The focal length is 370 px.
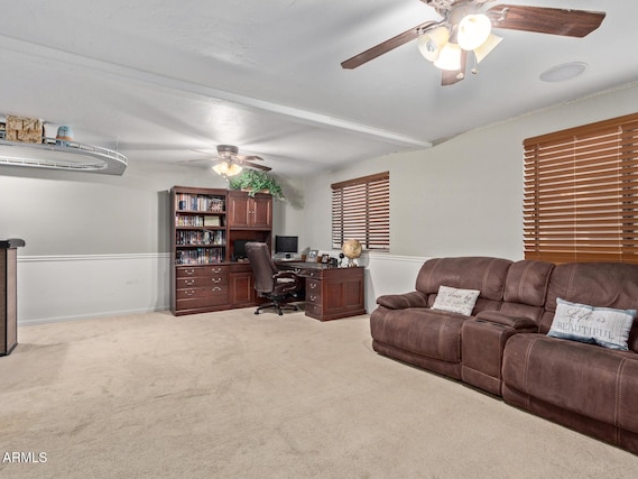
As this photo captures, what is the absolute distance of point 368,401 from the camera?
2.65 metres

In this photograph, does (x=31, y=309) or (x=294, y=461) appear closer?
(x=294, y=461)

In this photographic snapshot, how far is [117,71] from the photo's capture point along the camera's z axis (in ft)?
8.94

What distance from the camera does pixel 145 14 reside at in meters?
2.09

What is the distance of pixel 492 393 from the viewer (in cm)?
273

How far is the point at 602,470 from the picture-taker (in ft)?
6.07

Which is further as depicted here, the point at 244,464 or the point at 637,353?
the point at 637,353

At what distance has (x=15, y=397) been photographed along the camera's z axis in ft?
8.96

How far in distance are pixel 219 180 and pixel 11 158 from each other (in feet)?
9.28

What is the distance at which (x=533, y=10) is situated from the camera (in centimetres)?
164

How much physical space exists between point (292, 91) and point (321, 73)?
1.39 feet

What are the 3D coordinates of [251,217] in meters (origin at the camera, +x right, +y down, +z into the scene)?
(-1.18, -0.40, 6.48)

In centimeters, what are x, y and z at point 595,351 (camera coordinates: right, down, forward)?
(173, 70, 225)

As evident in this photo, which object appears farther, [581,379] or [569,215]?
[569,215]

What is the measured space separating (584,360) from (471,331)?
0.79 m

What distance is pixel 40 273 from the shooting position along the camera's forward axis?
5115 millimetres

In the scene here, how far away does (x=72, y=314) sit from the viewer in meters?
5.31

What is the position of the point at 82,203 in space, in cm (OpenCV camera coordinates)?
(-344, -52, 540)

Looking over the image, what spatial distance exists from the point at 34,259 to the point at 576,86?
658 cm

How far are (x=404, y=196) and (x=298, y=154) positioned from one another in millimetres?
1663

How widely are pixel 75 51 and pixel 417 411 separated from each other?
3367 mm

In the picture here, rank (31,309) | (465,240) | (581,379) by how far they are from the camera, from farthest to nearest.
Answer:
1. (31,309)
2. (465,240)
3. (581,379)

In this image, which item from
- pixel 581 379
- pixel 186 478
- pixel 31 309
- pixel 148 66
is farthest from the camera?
pixel 31 309
